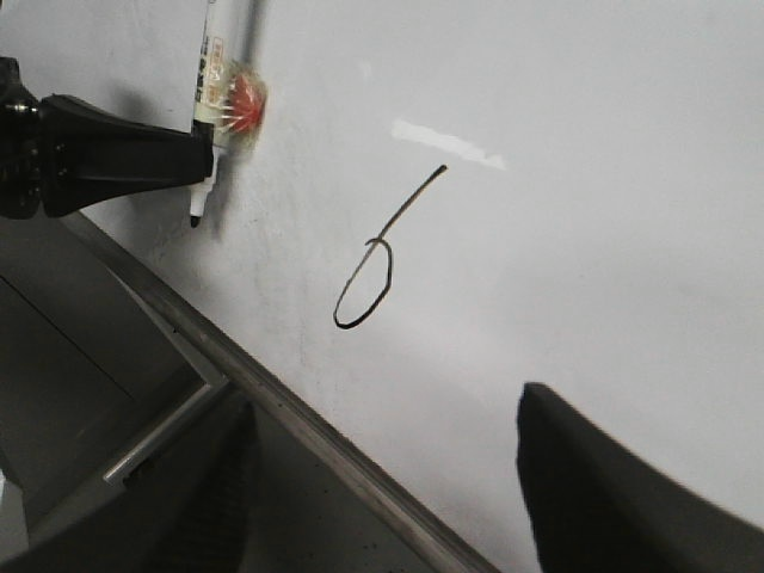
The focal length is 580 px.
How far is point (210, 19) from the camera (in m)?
0.29
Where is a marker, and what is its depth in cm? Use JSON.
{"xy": [232, 94], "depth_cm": 30.0}
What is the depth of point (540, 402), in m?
0.10
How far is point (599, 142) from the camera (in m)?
0.19
